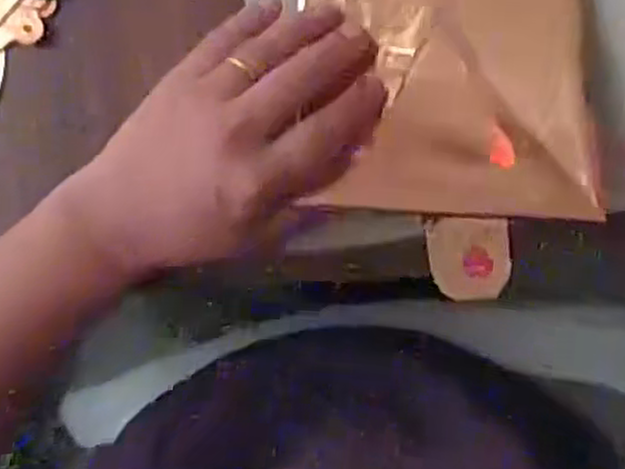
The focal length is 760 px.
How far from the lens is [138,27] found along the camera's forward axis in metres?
0.369

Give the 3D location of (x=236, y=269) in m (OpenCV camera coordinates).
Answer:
(-0.033, 0.015, 0.340)

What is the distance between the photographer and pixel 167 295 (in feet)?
1.088

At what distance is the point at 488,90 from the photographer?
35.2 centimetres

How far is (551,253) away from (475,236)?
3.8cm

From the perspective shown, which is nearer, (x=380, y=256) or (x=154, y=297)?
(x=154, y=297)

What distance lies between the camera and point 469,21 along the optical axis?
0.354 meters

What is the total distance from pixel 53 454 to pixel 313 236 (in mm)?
142

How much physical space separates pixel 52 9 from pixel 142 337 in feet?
0.549

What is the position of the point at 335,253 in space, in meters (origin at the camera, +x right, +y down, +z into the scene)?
(0.011, 0.009, 0.358)

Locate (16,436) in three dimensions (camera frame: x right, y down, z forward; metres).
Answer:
(-0.116, 0.080, 0.308)

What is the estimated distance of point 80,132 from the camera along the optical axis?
0.376m

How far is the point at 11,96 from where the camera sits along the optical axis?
37.7 cm

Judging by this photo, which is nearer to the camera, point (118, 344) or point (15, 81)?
point (118, 344)

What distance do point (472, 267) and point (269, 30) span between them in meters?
0.149

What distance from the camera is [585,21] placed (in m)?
0.349

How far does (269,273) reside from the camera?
1.141ft

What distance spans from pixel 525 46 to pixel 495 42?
0.047 ft

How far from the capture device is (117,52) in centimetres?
37.1

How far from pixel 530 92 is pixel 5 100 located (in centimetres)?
25.4
